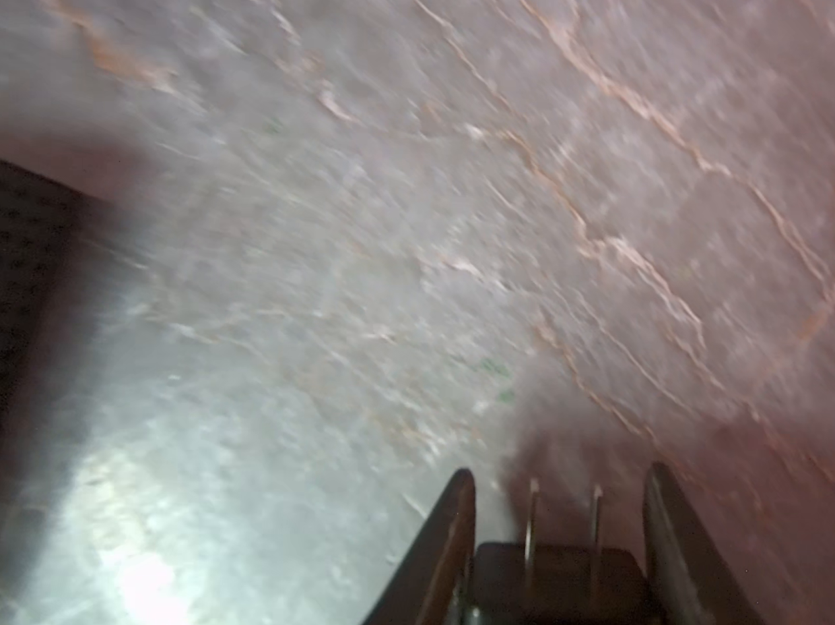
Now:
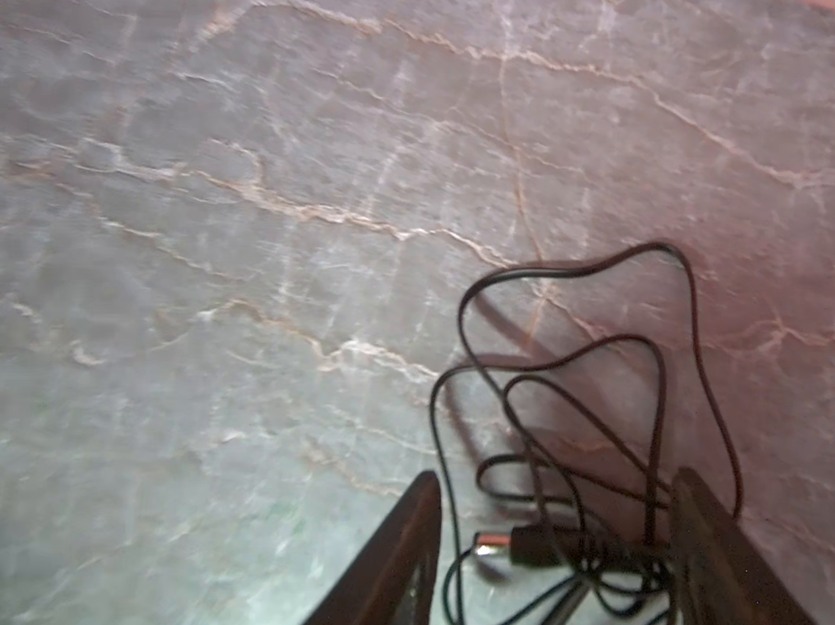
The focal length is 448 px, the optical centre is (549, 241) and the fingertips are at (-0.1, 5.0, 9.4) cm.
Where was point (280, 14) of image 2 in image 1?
out of view
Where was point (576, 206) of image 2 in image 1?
out of view
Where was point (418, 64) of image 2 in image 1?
[772, 7]
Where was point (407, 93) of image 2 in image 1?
[752, 29]
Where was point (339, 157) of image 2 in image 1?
[662, 53]
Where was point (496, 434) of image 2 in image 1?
[742, 412]
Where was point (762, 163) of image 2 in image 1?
out of view
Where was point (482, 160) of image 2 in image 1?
[809, 136]
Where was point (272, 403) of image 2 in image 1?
[517, 257]
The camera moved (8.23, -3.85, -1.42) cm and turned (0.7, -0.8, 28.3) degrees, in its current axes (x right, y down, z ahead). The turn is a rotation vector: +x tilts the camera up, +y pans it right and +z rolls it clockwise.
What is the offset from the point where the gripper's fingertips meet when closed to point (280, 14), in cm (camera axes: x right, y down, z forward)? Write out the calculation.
Same point in image 1: out of view, so can't triangulate
Depth ≈ 17.8 cm
Right of the camera ≈ -10.7 cm
Down from the camera ≈ -8.5 cm
Offset = (right, down, depth) − fingertips = (-10.7, -8.5, 17.8) − (-0.1, 5.0, 9.4) = (-10.6, -13.5, 8.4) cm
Between the fingers? no
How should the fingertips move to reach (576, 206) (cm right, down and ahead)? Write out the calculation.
Same point in image 1: out of view, so can't triangulate
Depth ≈ 14.6 cm
Right of the camera = (x − centre x) × depth / focal length = (576 − 549) × 14.6 / 448 = 0.9 cm
Down from the camera = (y − centre y) × depth / focal length = (206 − 241) × 14.6 / 448 = -1.1 cm
Offset = (right, down, depth) − fingertips = (0.9, -1.1, 14.6) − (-0.1, 5.0, 9.4) = (1.0, -6.1, 5.2) cm
Between the fingers? no
